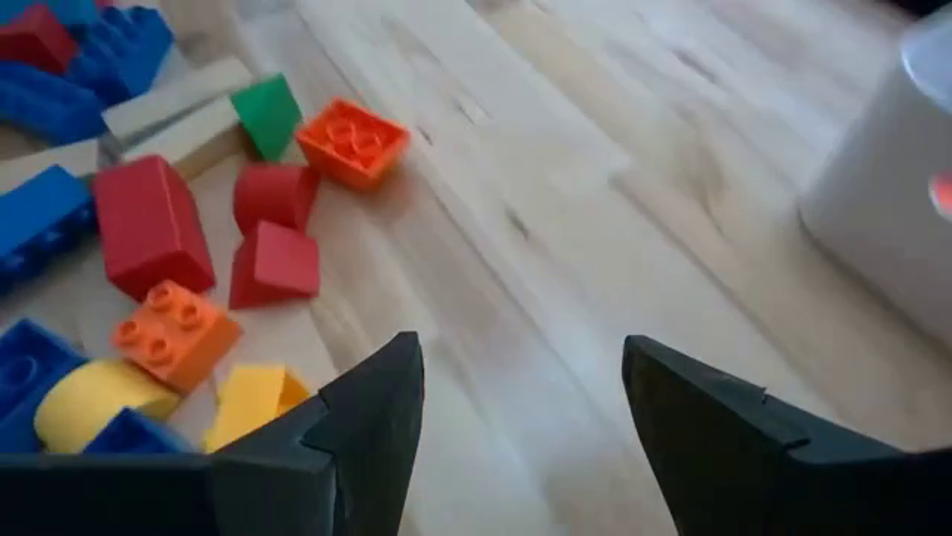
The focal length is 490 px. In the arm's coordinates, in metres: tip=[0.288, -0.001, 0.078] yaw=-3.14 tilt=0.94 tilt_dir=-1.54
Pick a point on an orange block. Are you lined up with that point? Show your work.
Orange block: at (176, 335)
Where the gripper would land if it went straight down: (523, 446)
Offset right in the image ~ -0.131 m
Offset up in the image ~ 0.035 m
Image right, in the arm's axes = (cos(yaw), sin(yaw)) = (cos(-3.14), sin(-3.14)) = (-1.000, -0.002)
Image up, in the arm's axes = (-sin(yaw), cos(yaw)) = (0.002, -1.000)
Move = offset right * image right + offset up * image up = -0.131 * (-1.000, -0.002) + 0.035 * (0.002, -1.000) = (0.131, -0.035) m
Goal = tip + move = (0.288, -0.001) + (0.131, -0.035) = (0.419, -0.036) m
Distance to move = sqrt(0.131**2 + (-0.035)**2) = 0.136 m
Lined up (within 0.02 m)? 0.136 >= 0.02, so no
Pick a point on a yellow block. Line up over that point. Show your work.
Yellow block: at (107, 386)
Where the gripper would land if it went straight down: (523, 446)
Offset right in the image ~ -0.149 m
Offset up in the image ~ 0.016 m
Image right, in the arm's axes = (cos(yaw), sin(yaw)) = (cos(-3.14), sin(-3.14)) = (-1.000, -0.002)
Image up, in the arm's axes = (-sin(yaw), cos(yaw)) = (0.002, -1.000)
Move = offset right * image right + offset up * image up = -0.149 * (-1.000, -0.002) + 0.016 * (0.002, -1.000) = (0.149, -0.016) m
Goal = tip + move = (0.288, -0.001) + (0.149, -0.016) = (0.437, -0.017) m
Distance to move = sqrt(0.149**2 + (-0.016)**2) = 0.150 m
Lined up before the move (within 0.02 m)? 0.150 >= 0.02, so no
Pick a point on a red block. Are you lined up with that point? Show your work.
Red block: at (150, 225)
Where the gripper would land if it went straight down: (523, 446)
Offset right in the image ~ -0.150 m
Offset up in the image ~ 0.079 m
Image right, in the arm's axes = (cos(yaw), sin(yaw)) = (cos(-3.14), sin(-3.14)) = (-1.000, -0.002)
Image up, in the arm's axes = (-sin(yaw), cos(yaw)) = (0.002, -1.000)
Move = offset right * image right + offset up * image up = -0.150 * (-1.000, -0.002) + 0.079 * (0.002, -1.000) = (0.150, -0.079) m
Goal = tip + move = (0.288, -0.001) + (0.150, -0.079) = (0.438, -0.080) m
Distance to move = sqrt(0.150**2 + (-0.079)**2) = 0.170 m
Lined up (within 0.02 m)? 0.170 >= 0.02, so no
